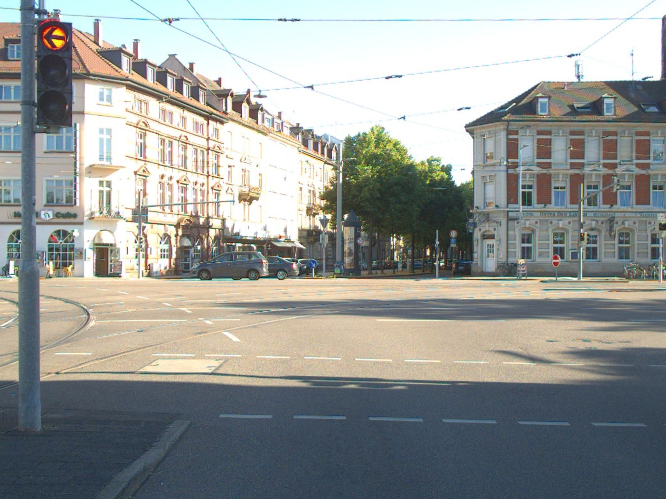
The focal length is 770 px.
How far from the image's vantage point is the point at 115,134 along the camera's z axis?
193ft

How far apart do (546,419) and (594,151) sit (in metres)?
54.4

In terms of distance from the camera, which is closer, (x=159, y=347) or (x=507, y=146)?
(x=159, y=347)

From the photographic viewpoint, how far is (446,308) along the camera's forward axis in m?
20.0

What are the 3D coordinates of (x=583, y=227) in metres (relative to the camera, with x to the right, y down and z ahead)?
(18.95, -1.60, 57.63)

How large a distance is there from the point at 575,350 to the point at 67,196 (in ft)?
170

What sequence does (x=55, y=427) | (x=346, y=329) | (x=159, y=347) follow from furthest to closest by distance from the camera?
1. (x=346, y=329)
2. (x=159, y=347)
3. (x=55, y=427)

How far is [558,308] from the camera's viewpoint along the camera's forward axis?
67.3ft

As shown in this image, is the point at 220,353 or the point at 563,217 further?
the point at 563,217

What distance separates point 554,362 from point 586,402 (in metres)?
2.87

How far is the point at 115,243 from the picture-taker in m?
58.0

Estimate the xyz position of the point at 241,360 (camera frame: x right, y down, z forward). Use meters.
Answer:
(-1.23, 1.42, 10.35)

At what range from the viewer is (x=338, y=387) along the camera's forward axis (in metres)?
8.50

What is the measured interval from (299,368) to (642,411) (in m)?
4.10

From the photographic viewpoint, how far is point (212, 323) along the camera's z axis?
50.7 feet

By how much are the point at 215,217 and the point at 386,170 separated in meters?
17.2

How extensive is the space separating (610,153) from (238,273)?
30846 mm

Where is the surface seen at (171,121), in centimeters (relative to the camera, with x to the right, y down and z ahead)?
(-1408, -1061, 6706)

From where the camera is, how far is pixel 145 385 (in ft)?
26.9

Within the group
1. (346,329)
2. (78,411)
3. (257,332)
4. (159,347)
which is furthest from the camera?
(346,329)

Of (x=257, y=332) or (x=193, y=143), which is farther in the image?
(x=193, y=143)

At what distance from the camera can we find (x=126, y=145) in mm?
59147

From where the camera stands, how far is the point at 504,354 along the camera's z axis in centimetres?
1145
